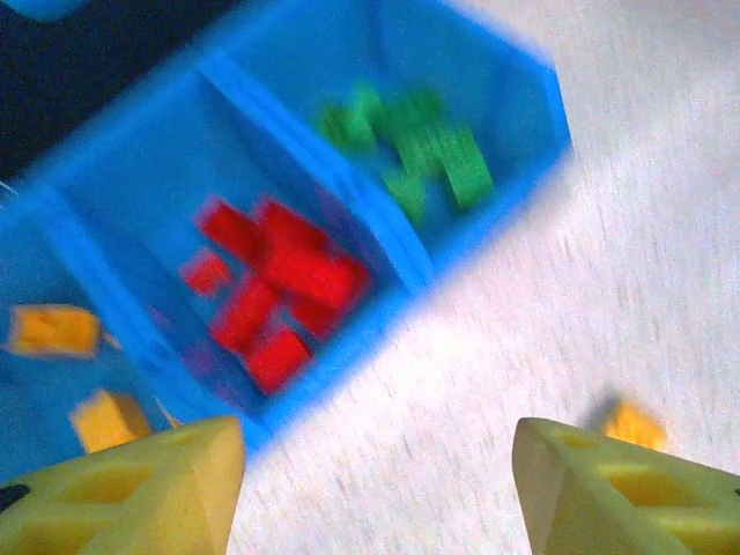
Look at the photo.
how wide the red rectangular plastic brick at pixel x=273, y=363 is in cm?

4.3 centimeters

